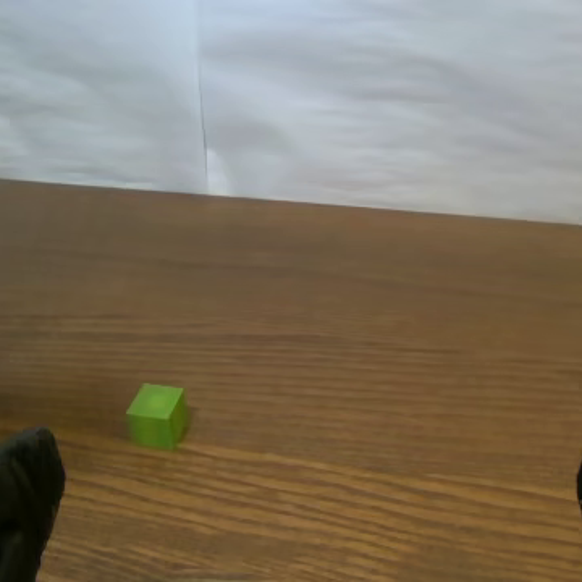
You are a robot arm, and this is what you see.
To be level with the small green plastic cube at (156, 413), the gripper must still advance 161 millimeters.
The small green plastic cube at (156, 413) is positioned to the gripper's left.
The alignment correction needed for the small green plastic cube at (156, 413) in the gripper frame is 96 millimeters to the left and 130 millimeters down.
